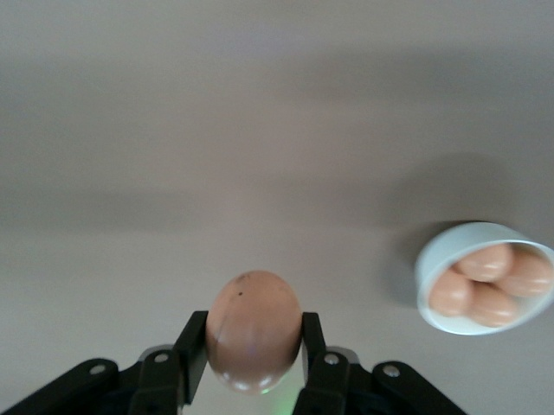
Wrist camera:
In this picture, how far from the camera is the spot at (479,18), in centimetres?
23.1
Give me the range from the camera to the orange-brown egg near (253,306). In centimetres, please.
14.2
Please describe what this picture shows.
The picture shows a black two-fingered gripper with a brown egg between its fingers above a plain grey surface, with a white bowl holding several more brown eggs to the right.
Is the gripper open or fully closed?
The gripper is partly open, with an egg positioned between its two black fingers.
What's the z-distance of the spot at (216,193) from the camera, in centimetres?
30.1
